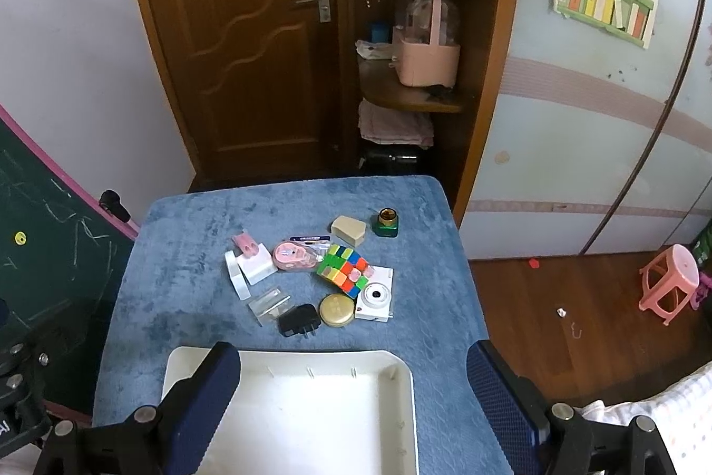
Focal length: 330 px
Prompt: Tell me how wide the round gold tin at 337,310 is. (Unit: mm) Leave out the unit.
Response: 54

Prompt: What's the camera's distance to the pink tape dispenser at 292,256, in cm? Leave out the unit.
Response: 50.3

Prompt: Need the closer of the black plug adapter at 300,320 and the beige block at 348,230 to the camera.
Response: black plug adapter

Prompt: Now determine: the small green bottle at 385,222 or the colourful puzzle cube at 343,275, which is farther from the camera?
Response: small green bottle

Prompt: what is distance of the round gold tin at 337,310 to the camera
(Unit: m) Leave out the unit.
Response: 0.480

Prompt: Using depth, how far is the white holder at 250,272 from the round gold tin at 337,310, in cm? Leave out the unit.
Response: 15.7

